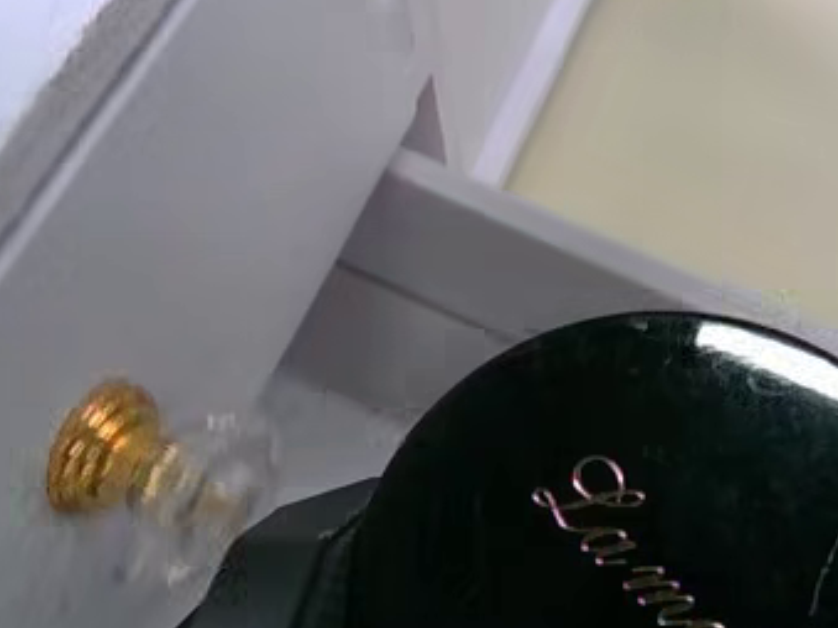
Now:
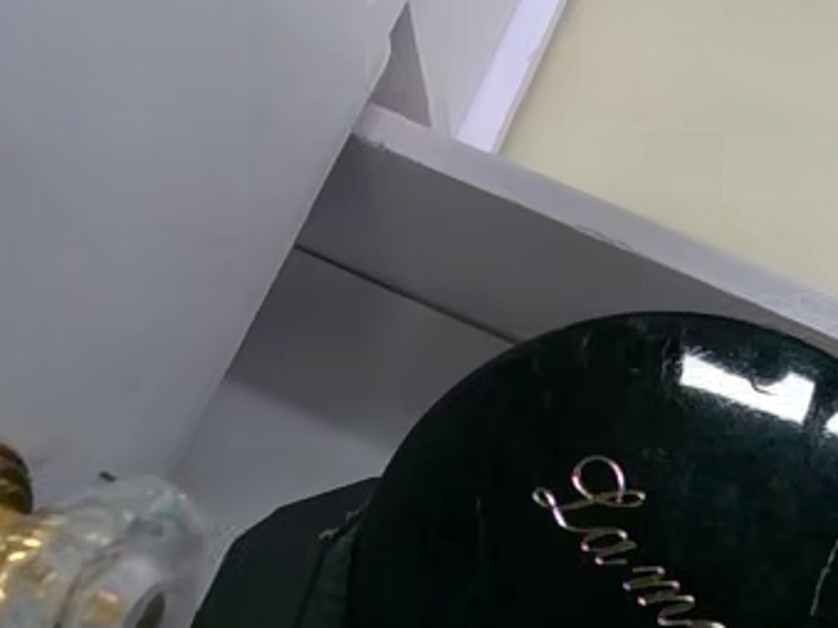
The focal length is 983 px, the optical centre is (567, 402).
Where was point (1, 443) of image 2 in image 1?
[142, 387]
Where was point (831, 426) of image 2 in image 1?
moved
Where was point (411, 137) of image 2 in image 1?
[432, 174]
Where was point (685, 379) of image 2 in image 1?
moved
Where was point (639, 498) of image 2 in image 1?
moved
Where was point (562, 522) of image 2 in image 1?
moved
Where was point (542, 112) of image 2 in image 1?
[542, 154]
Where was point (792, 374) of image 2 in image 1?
moved
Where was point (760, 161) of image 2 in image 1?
[727, 198]
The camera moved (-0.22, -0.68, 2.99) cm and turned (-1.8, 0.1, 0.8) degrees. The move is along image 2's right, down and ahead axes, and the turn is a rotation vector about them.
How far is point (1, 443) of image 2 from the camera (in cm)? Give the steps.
In image 1: (142, 387)
Lens distortion: small
Without the rotation = (142, 387) rotated by (1.8, -0.1, -0.8) degrees = (139, 362)
Disparity in x = 139 − 1 = 138 px
Pixels from centre = 139 − 567 = -428 px
Depth = (focal length × move right − pixels from centre × move ahead) / disparity = (983 × (-0.22) − (-428) × 2.99) / 138 = (-216.26 − (-1279.72)) / 138 = 1063.46 / 138 = 7.7 cm
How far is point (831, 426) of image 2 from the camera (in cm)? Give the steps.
In image 1: it moved, so can't triangulate
Estimated depth ≈ 7.3 cm
